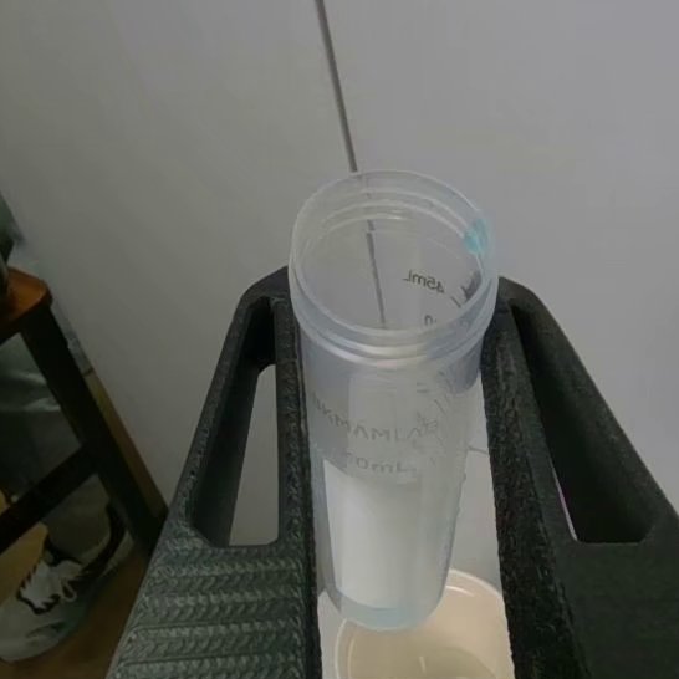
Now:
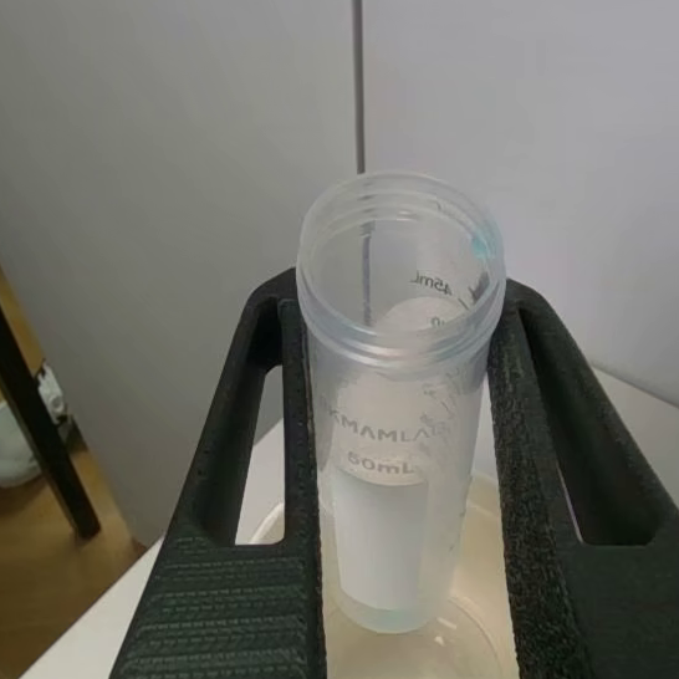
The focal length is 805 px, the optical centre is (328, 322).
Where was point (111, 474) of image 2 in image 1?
hidden
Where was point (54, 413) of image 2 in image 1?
hidden
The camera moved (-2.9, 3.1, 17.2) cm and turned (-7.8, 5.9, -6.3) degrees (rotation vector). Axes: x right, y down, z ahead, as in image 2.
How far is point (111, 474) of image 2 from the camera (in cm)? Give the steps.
Match in image 1: hidden, so can't triangulate
Estimated depth: about 104.9 cm
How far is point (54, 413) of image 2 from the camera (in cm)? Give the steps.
Match in image 1: hidden, so can't triangulate
Estimated depth: about 119.1 cm
